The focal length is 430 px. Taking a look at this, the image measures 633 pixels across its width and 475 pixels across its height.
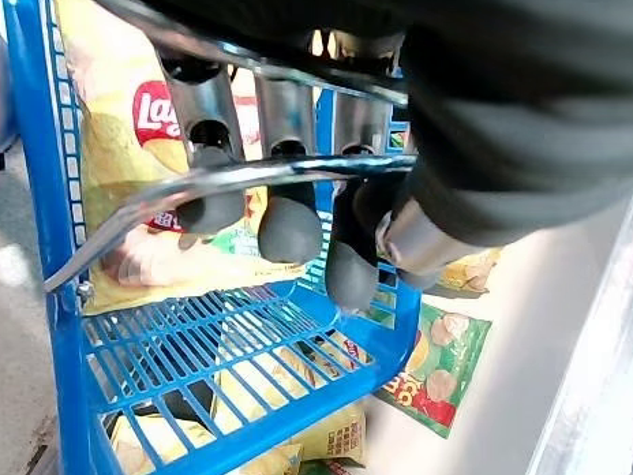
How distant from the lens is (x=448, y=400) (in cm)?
48.5

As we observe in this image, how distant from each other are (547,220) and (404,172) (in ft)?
0.169

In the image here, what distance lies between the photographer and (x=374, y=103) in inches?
5.03

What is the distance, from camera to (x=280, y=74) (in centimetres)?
9.7

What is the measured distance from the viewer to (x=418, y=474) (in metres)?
0.493

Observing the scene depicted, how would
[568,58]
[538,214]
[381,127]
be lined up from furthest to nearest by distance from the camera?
[381,127]
[538,214]
[568,58]

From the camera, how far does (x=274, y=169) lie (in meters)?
0.105

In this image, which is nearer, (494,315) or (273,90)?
(273,90)

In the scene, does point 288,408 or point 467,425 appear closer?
point 288,408

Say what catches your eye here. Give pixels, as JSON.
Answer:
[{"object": "chip bag", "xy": [139, 161]}]

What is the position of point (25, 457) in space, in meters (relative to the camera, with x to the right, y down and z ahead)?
(-0.456, 0.345, 0.623)

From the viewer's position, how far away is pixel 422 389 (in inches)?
20.01

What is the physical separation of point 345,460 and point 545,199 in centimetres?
55.5

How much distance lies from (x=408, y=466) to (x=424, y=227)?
1.656 feet

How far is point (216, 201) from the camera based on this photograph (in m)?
0.113

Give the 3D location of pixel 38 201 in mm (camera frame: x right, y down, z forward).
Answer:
(-130, -17, 196)

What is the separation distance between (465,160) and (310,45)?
0.048m

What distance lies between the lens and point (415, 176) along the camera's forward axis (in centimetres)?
8.7
